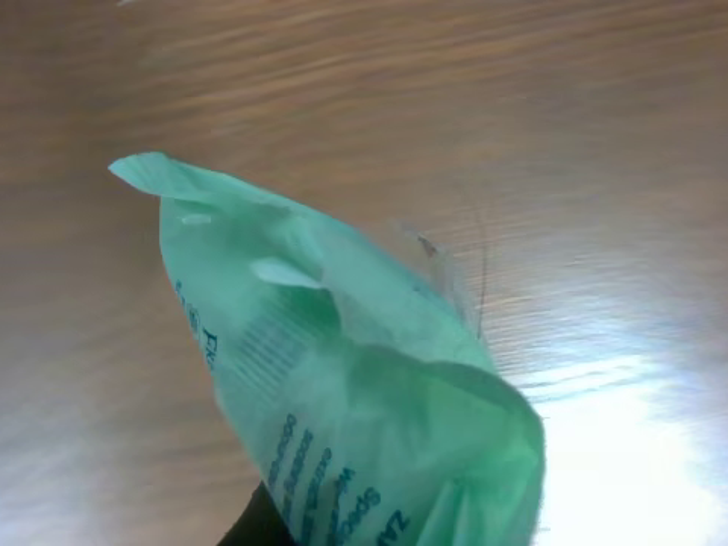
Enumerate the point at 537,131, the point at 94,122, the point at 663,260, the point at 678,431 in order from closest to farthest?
the point at 94,122
the point at 537,131
the point at 663,260
the point at 678,431

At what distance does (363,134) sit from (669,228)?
0.495ft

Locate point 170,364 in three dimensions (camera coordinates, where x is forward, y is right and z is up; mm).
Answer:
(220, -88, -42)

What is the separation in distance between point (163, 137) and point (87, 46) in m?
0.042

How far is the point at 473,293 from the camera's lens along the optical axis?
0.752 ft

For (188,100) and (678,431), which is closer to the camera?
(188,100)

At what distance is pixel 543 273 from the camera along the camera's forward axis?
0.231 metres

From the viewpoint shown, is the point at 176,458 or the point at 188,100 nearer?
the point at 188,100

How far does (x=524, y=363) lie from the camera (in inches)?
9.52

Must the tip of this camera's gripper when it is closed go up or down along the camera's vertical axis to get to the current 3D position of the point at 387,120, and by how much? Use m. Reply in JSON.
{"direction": "up", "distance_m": 0.098}

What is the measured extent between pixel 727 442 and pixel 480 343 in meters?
0.158

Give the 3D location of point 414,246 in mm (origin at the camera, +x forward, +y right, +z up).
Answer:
(220, 22, 12)

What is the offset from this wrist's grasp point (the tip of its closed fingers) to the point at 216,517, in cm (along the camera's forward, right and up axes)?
(14.9, -7.2, -8.8)

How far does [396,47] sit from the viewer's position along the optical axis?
198 millimetres

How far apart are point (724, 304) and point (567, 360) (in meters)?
0.083

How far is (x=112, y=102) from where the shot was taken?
0.190 metres

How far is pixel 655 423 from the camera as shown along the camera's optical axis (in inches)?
10.28

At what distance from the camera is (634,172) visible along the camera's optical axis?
223mm

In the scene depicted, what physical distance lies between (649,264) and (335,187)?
154 millimetres

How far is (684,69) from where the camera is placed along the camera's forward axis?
0.214 metres

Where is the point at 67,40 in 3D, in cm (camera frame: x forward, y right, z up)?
(18.2, -11.3, 8.8)

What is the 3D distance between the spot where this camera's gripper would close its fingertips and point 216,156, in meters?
0.145

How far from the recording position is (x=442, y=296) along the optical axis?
0.746 ft

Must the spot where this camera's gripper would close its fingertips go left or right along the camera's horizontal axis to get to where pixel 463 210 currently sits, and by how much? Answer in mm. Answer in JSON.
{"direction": "right", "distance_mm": 46}

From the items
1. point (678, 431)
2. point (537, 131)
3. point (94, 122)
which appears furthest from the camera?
point (678, 431)

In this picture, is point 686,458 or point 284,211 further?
point 686,458

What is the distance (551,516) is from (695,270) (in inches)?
5.85
